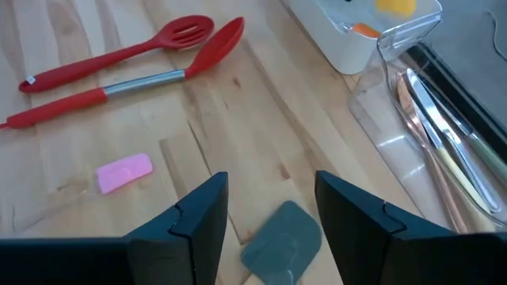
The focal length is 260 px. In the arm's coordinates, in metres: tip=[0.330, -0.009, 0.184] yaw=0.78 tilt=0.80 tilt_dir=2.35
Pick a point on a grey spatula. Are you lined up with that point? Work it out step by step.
Grey spatula: pixel (283, 242)
Going straight down, the gripper lands at: (260, 232)
Gap right in the image ≈ 0.023 m
Gap up in the image ≈ -0.010 m
Image right, in the arm's axes = (cos(yaw), sin(yaw)) = (cos(0.78), sin(0.78)) = (0.711, 0.703)
Image up, in the arm's axes = (-sin(yaw), cos(yaw)) = (-0.703, 0.711)
Move = gap right * image right + gap up * image up = 0.023 * (0.711, 0.703) + (-0.010) * (-0.703, 0.711) = (0.023, 0.009) m
New position = tip + move = (0.330, -0.009) + (0.023, 0.009) = (0.353, 0.000) m
Length of the move = sqrt(0.023^2 + 0.009^2) = 0.025 m
Lined up (within 0.02 m)? 0.025 >= 0.02, so no
